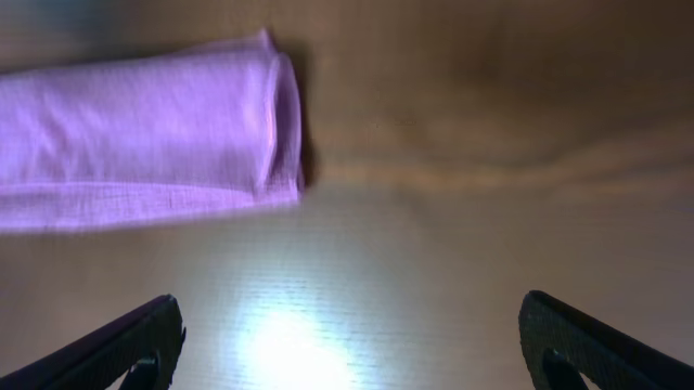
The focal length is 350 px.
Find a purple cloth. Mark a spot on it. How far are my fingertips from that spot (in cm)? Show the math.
Where the fingertips would meet: at (343, 322), depth ≈ 9.5 cm
Purple cloth: at (148, 141), depth ≈ 21.9 cm
Forward = object depth − fingertip depth = 21.9 − 9.5 = 12.4 cm
Right of the fingertips ≈ -12.2 cm
Down from the fingertips ≈ -6.8 cm
Distance = √(forward² + right² + down²) = √(12.4² + (-12.2)² + (-6.8)²) = 18.7 cm
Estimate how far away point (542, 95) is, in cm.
19.7
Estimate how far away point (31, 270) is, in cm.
26.3
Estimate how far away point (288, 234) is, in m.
0.227
